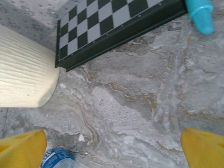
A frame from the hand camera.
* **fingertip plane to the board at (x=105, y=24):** 0.27m
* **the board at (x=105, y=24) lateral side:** Left
